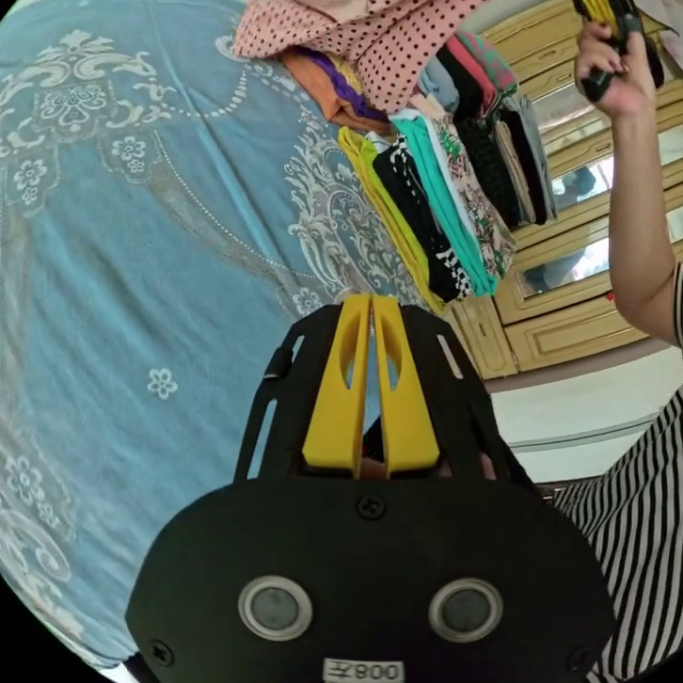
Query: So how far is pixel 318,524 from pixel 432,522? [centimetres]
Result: I'd say 2.4 cm.
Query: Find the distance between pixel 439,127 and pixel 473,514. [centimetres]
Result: 52.8 cm or so.
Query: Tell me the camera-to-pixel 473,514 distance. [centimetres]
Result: It's about 4.7 cm away.
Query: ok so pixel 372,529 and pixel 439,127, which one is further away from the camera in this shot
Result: That would be pixel 439,127.
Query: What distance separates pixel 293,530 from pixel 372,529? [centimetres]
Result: It's about 1.6 cm.
